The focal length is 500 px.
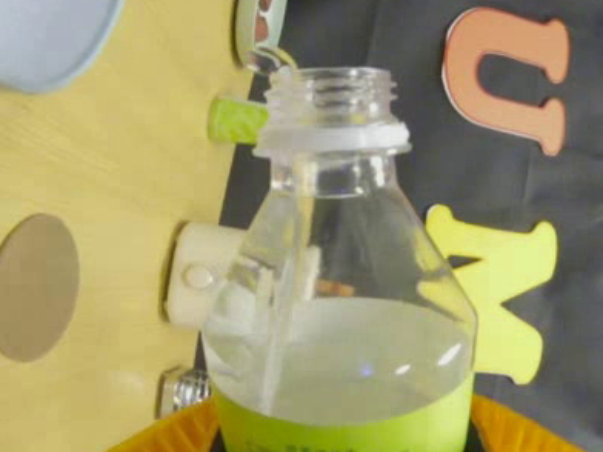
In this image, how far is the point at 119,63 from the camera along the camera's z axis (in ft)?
1.142

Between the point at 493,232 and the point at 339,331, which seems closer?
the point at 339,331

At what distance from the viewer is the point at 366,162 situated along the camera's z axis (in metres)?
0.099

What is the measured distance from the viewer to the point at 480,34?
0.872 m

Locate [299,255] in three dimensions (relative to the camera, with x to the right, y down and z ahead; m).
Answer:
(-0.001, 0.007, 0.099)

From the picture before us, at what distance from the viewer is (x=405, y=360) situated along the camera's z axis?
0.301 feet

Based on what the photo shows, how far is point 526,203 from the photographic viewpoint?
2.847 feet

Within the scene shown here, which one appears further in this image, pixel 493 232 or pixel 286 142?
pixel 493 232

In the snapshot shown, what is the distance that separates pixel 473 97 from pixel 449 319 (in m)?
0.878

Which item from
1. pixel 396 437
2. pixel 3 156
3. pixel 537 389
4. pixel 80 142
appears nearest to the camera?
pixel 396 437

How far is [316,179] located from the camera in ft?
0.329

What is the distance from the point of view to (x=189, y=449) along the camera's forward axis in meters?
0.108

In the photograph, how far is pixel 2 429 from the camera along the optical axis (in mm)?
256

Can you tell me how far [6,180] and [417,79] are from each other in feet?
2.550

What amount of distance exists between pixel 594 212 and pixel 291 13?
75.1 centimetres

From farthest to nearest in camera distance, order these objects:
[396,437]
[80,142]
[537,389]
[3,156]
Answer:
[537,389] > [80,142] > [3,156] > [396,437]

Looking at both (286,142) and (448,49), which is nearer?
(286,142)

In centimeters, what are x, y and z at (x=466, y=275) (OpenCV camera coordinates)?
(29.5, 10.6, 85.4)

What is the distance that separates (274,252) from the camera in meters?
0.101

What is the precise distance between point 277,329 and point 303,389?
0.048ft

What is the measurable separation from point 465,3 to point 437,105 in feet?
0.892

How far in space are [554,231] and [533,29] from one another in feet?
1.603

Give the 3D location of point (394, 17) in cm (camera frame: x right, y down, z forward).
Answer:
(17.1, -45.8, 86.0)
